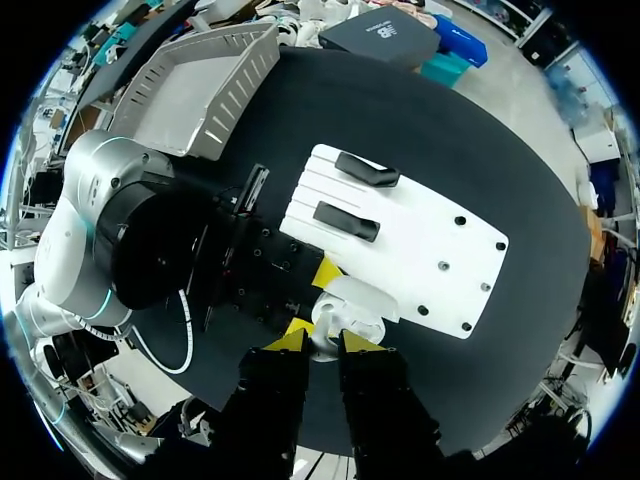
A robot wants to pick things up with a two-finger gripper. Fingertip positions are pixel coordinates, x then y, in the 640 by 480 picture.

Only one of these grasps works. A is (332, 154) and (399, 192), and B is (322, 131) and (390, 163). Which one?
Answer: A

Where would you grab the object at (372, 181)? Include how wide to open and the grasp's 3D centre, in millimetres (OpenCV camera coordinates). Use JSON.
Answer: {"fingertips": [[358, 191], [371, 158]], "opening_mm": 43, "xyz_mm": [46, -87, 224]}

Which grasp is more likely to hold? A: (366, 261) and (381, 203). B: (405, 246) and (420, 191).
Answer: A

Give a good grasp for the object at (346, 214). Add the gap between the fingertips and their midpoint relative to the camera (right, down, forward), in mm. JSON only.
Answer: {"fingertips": [[338, 239], [353, 204]], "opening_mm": 43, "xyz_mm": [24, -32, 231]}

